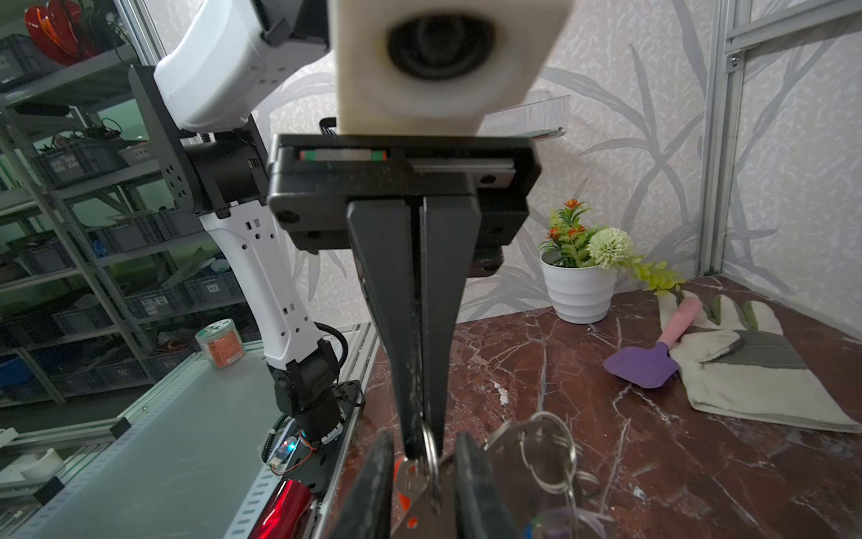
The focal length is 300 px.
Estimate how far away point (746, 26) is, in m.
0.487
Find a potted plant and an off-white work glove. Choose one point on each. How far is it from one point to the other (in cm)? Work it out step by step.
Potted plant: at (585, 255), depth ≈ 52.3 cm
Off-white work glove: at (746, 375), depth ≈ 38.9 cm
Offset in the image plane ≈ 20.2 cm
Depth offset = 52.3 - 38.9 = 13.4 cm
Total distance = √(offset in the image plane² + depth offset²) = √(20.2² + 13.4²) = 24.2 cm
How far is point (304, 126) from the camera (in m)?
0.633
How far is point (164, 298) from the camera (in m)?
2.121
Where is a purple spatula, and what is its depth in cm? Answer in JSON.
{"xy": [642, 365], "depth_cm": 43.1}
